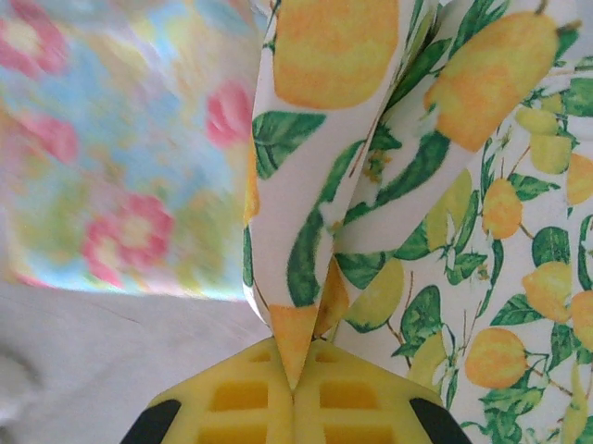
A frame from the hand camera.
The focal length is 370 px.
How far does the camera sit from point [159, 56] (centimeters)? 19.1 cm.
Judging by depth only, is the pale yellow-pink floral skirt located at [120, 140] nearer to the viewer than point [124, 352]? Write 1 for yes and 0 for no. 1
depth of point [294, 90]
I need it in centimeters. 7.2 cm.
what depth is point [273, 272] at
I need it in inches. 3.0 in.
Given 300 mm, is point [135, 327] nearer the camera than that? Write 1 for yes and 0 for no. 1
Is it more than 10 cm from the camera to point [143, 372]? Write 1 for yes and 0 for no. 1
